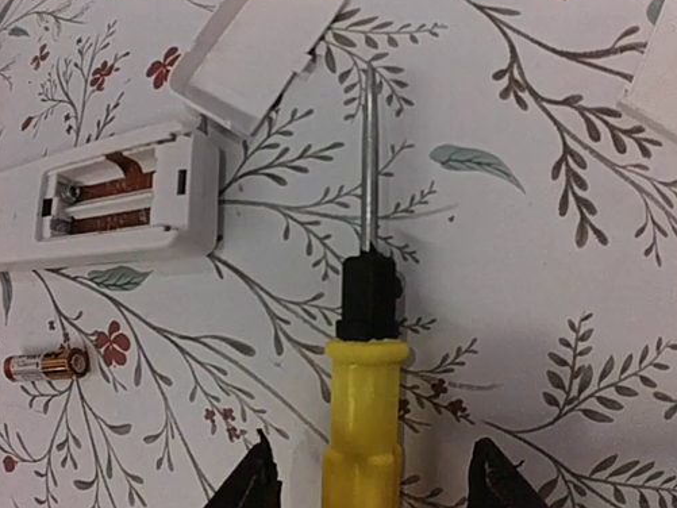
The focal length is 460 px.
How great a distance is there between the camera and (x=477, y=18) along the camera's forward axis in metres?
0.115

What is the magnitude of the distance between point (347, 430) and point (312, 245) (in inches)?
1.91

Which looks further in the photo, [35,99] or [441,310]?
[35,99]

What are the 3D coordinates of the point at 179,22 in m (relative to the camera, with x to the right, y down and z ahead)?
(-0.060, -0.084, 0.149)

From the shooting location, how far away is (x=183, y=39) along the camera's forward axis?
0.480ft

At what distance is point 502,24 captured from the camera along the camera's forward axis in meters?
0.112

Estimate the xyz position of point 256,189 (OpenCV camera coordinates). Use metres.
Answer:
(-0.023, -0.018, 0.127)

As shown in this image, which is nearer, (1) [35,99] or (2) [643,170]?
(2) [643,170]

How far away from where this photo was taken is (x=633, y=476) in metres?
0.088

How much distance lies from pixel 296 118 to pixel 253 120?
1.3 centimetres

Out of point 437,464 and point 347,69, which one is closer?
point 437,464

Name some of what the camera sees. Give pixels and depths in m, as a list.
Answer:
- white battery cover (262, 45): 0.132 m
- white remote control (14, 223): 0.132 m
- yellow-handled screwdriver (365, 418): 0.094 m

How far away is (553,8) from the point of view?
108 mm

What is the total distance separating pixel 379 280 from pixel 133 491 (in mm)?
109

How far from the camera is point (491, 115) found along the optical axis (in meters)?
0.110

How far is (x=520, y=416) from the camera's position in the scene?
9.9cm

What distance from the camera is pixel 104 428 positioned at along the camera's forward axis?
134 millimetres

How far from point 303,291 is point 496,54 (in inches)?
3.23
